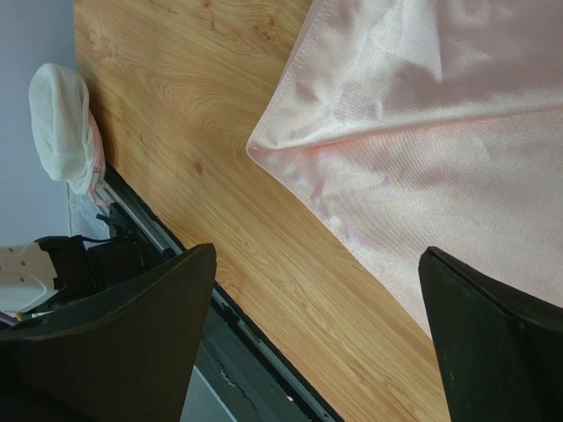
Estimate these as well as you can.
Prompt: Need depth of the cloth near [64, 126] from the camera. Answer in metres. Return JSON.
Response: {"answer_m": 0.50}

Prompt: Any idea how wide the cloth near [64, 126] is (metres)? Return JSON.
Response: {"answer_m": 0.09}

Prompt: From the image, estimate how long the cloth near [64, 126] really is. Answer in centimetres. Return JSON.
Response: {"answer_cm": 19}

